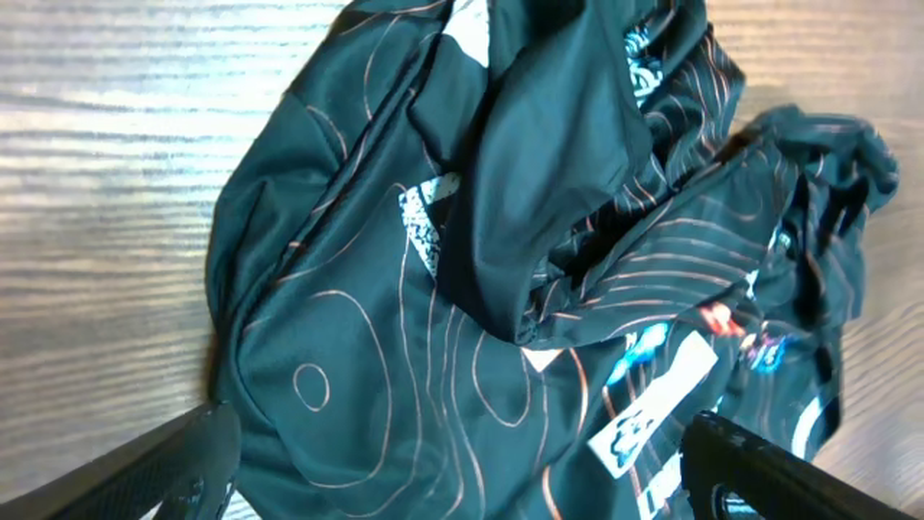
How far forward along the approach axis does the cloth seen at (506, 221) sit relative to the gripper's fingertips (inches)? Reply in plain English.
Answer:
Projected onto the approach axis, the distance from the fingertips to the cloth seen at (506, 221) comes to 3.9 inches.
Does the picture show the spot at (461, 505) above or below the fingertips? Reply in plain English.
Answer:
The spot at (461, 505) appears below the fingertips in the picture.
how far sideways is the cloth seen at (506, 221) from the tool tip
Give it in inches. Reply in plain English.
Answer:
The side-to-side move that centers the gripper on the cloth seen at (506, 221) is 0.7 inches right.
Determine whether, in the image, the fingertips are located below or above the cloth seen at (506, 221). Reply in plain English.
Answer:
In the image, the fingertips are below the cloth seen at (506, 221).
